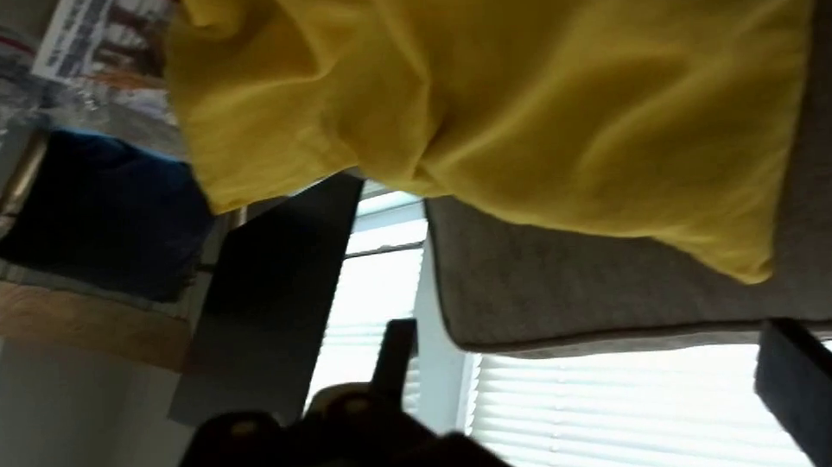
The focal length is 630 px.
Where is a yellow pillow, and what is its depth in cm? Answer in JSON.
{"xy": [520, 89], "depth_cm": 30.2}
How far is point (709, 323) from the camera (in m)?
0.432
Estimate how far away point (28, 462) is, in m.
2.167
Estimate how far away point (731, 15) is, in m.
0.277
